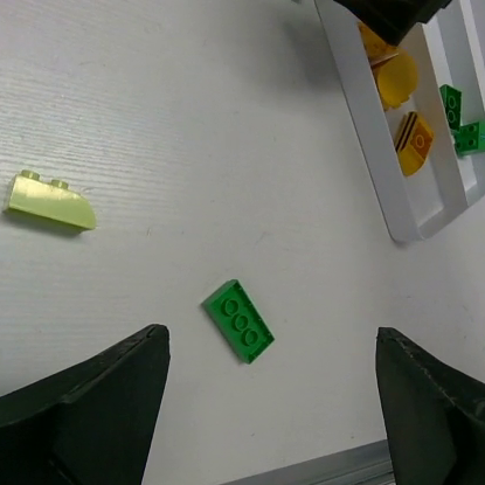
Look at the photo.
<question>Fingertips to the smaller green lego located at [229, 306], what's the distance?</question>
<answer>22 cm</answer>
